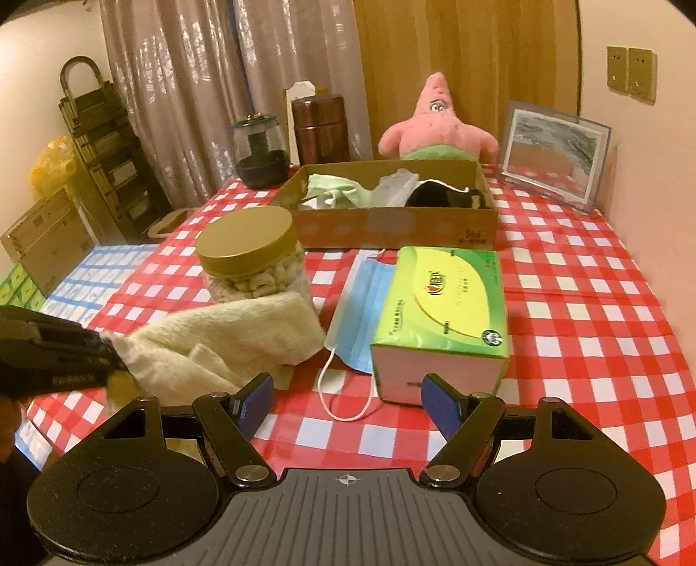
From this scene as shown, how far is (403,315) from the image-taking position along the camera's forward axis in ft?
0.76

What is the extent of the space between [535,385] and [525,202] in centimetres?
39.5

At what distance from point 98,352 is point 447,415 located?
216mm

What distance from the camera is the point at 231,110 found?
1450mm

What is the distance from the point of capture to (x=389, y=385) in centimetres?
25.0

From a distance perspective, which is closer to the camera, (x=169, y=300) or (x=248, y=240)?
(x=248, y=240)

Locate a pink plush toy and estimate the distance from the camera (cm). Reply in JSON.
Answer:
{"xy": [435, 126], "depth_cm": 52.0}

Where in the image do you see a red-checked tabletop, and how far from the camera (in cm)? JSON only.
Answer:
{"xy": [587, 314], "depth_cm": 30.4}

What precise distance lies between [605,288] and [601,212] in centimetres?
26.9

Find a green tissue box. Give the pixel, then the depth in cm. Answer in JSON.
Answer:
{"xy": [444, 314], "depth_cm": 22.6}

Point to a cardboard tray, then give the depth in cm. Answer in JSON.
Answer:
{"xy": [392, 227], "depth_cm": 41.9}

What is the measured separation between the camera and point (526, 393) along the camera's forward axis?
0.823 feet

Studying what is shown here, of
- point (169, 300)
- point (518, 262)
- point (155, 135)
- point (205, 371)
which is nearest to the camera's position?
point (205, 371)

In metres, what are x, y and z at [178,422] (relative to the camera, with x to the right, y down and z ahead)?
(-0.048, 0.035, 0.079)

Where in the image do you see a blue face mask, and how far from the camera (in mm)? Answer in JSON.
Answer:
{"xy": [361, 305], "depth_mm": 366}

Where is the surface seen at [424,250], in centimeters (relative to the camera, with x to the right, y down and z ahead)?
(7.1, -4.7, 29.3)

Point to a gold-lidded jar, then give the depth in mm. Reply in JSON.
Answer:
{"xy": [255, 261], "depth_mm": 247}

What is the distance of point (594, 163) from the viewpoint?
1.338 feet

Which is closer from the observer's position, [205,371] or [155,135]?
[205,371]

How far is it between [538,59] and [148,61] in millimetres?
2066

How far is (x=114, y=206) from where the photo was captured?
166.6 centimetres

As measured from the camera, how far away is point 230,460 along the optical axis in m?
0.06

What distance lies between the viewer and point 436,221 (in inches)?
15.73
